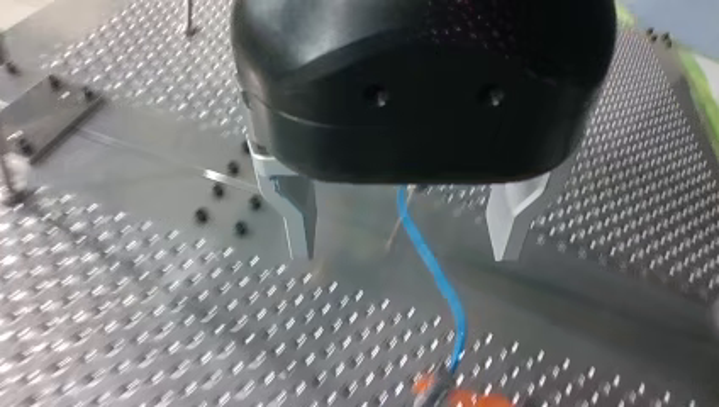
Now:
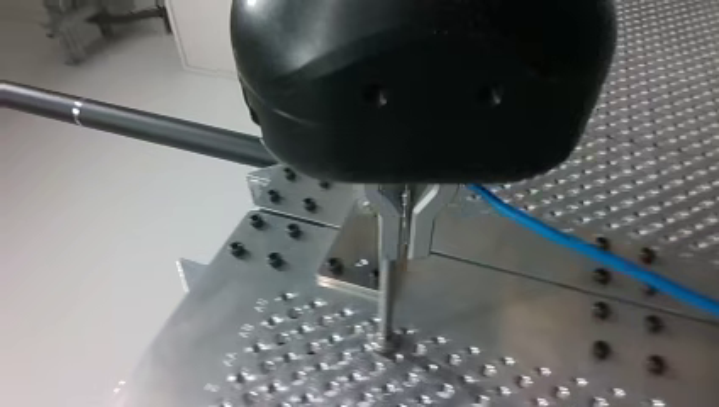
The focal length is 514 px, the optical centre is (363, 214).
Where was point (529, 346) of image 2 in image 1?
[146, 210]
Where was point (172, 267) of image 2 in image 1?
out of view
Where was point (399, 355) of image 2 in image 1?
[21, 207]
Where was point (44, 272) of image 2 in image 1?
out of view
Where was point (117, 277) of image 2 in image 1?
out of view
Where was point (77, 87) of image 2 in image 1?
out of view
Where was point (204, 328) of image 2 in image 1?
out of view
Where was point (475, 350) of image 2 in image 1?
[95, 209]
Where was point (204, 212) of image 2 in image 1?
out of view
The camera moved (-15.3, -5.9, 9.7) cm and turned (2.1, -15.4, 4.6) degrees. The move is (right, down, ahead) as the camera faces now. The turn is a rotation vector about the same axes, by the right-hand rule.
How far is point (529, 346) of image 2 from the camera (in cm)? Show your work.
In image 1: (146, 210)
Lens distortion: small
With the camera's turn undone = (146, 210) rotated by (-2.1, 15.4, -4.6) degrees = (296, 239)
Disparity in x = 296 - 529 = -233 px
Pixels from centre = 296 - 363 = -67 px
Depth = (focal length * move right - pixels from centre * move ahead) / disparity = (514 * (-15.3) - (-67) * 9.7) / (-233) = (-7864.2 - (-649.9)) / (-233) = -7214.3 / (-233) = 31.0 cm
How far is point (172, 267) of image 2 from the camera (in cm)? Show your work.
In image 1: out of view, so can't triangulate
Estimated depth ≈ 125.4 cm
